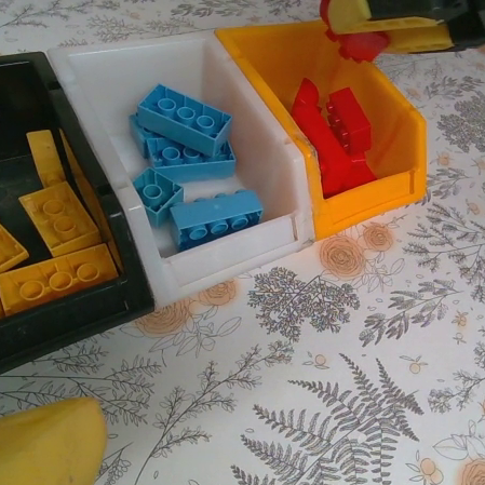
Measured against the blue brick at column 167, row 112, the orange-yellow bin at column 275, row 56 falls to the right in the image.
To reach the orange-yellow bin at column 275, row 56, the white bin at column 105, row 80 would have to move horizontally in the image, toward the right.
